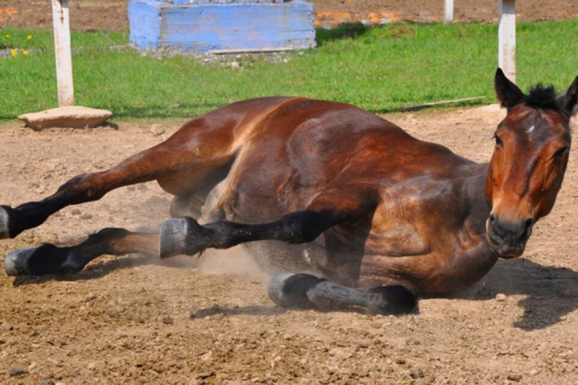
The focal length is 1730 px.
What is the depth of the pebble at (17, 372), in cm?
719.8
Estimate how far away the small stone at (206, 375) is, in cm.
708.2
